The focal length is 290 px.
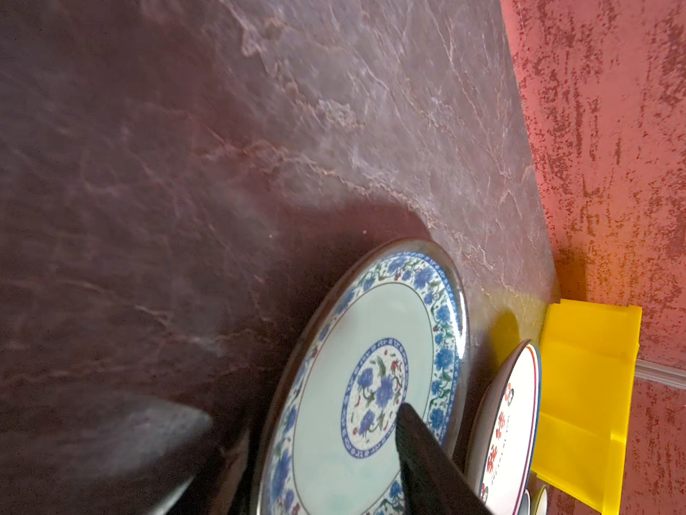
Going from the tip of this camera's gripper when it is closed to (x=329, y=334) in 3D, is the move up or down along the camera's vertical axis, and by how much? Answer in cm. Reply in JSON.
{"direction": "up", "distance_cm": 2.2}

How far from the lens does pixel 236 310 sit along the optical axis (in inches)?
3.53

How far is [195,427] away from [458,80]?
0.714 ft

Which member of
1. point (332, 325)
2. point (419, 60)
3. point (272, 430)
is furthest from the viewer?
point (419, 60)

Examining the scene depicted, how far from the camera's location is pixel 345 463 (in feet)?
0.433

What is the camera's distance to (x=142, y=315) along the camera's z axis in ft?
0.233

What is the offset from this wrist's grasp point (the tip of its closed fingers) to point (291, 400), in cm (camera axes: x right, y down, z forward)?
(-1.2, -0.5, 0.4)

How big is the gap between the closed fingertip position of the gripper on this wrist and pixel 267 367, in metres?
0.026

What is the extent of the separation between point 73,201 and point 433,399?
185mm

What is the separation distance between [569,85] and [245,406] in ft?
1.227

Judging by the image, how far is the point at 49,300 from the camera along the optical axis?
2.29 inches

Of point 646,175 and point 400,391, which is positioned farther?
point 646,175

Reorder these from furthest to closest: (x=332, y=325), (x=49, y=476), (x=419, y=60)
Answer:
(x=419, y=60)
(x=332, y=325)
(x=49, y=476)

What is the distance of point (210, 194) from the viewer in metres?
0.081

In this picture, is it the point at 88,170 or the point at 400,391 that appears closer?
the point at 88,170

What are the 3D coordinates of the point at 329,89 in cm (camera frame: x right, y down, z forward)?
(-0.5, -6.0, 11.0)

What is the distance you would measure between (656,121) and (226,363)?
0.411m

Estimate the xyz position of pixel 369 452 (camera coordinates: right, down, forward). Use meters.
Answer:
(0.013, 0.089, 0.143)

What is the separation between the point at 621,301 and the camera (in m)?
0.552

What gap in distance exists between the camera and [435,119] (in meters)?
0.169

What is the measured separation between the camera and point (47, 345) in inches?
2.30

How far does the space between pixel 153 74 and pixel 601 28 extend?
33.7 centimetres

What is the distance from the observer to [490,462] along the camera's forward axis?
298mm

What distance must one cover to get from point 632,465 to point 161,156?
103.5cm

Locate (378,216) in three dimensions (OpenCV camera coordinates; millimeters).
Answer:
(16, -18, 139)

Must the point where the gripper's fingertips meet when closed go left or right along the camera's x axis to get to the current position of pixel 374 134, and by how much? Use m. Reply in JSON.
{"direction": "right", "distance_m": 0.020}

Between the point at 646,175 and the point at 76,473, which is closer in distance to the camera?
the point at 76,473
